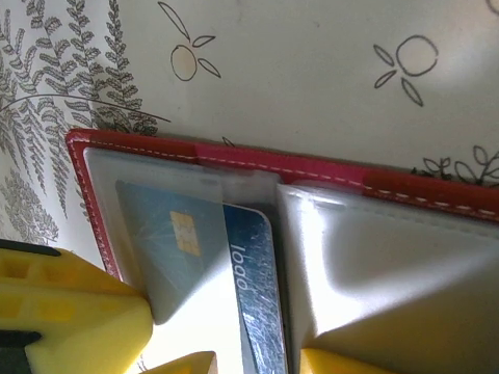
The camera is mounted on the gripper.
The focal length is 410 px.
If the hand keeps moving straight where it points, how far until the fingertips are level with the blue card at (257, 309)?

0.7 centimeters

